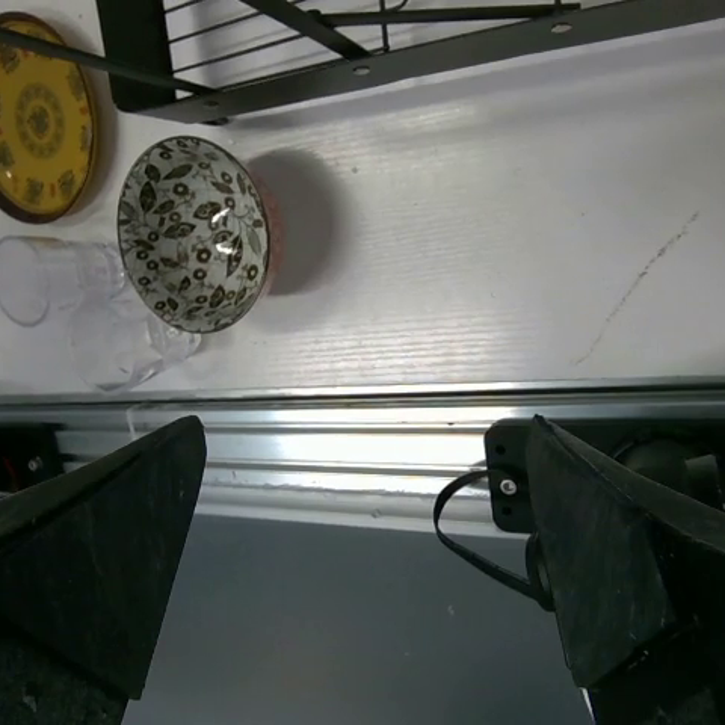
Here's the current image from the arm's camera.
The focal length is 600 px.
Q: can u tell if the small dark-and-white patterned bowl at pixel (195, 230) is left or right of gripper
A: left
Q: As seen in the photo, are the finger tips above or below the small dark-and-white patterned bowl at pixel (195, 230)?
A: below
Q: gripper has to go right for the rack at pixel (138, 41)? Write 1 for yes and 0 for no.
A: 0
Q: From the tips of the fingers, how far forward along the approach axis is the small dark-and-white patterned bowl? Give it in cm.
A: 24.5
